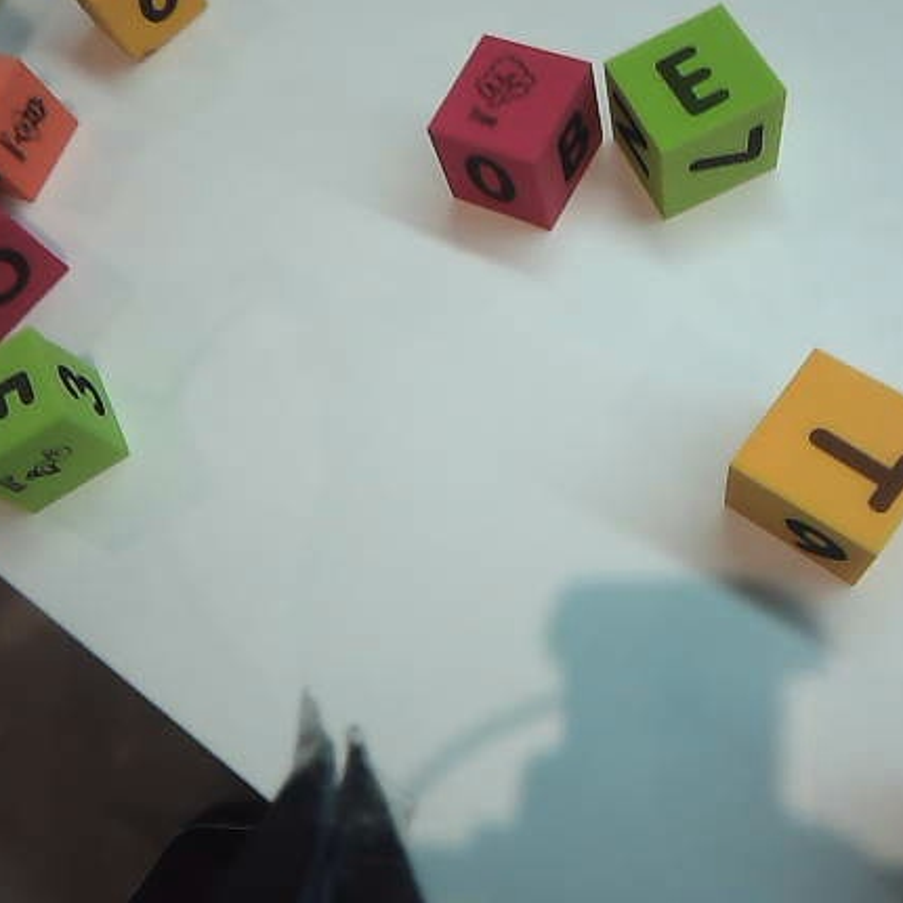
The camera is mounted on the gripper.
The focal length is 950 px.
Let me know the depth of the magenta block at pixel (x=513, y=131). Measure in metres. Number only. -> 0.379
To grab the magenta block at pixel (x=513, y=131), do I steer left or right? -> right
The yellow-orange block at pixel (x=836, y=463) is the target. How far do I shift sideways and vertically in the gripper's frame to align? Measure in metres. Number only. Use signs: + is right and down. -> 0.134, 0.093
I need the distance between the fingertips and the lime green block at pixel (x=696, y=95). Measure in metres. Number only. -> 0.329
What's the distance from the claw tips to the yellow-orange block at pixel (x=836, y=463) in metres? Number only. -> 0.246
